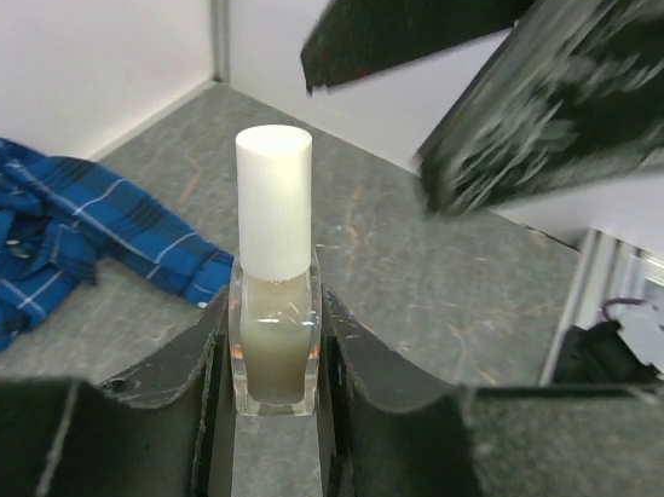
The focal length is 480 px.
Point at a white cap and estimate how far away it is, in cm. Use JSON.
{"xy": [272, 152], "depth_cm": 9.1}
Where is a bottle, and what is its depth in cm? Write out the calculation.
Pixel: (275, 301)
Edge pixels: (275, 126), (275, 414)
Span in the image = 414 - 126 = 288 px
True span ≈ 6.5 cm
Distance = focal length × true span / span in the image = 480 × 6.5 / 288 = 10.8 cm
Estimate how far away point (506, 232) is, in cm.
72.6
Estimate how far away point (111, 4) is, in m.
0.689
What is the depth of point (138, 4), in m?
0.730
